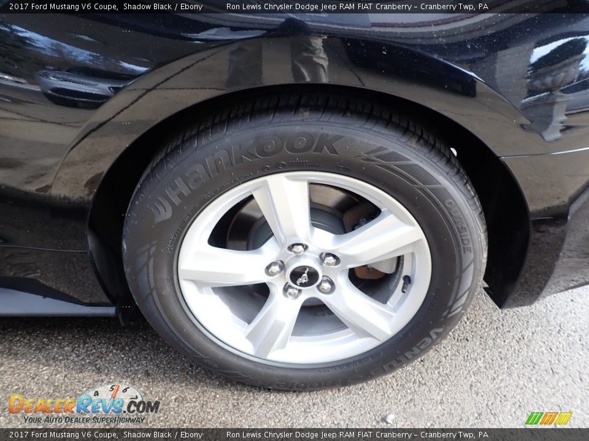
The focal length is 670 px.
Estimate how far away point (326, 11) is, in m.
1.110
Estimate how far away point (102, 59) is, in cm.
113.1
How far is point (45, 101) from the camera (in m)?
1.160
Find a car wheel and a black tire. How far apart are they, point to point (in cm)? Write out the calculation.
Car wheel: pixel (304, 241), depth: about 130.5 cm
Black tire: pixel (331, 150), depth: about 119.6 cm
Offset across the image: about 17.2 cm
Depth offset = 130.5 - 119.6 = 10.9 cm
Distance = sqrt(offset across the image^2 + depth offset^2) = sqrt(17.2^2 + 10.9^2) = 20.4 cm
